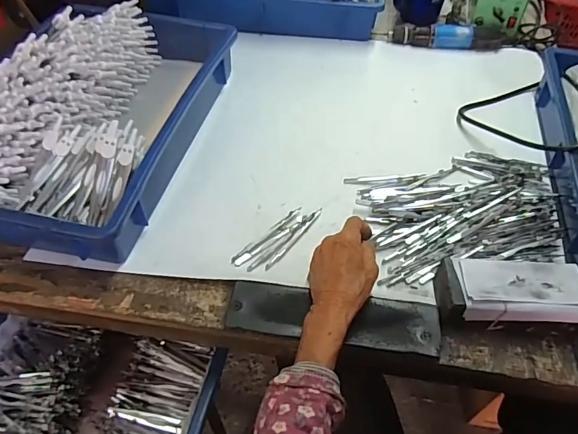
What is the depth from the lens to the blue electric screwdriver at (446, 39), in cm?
81.3
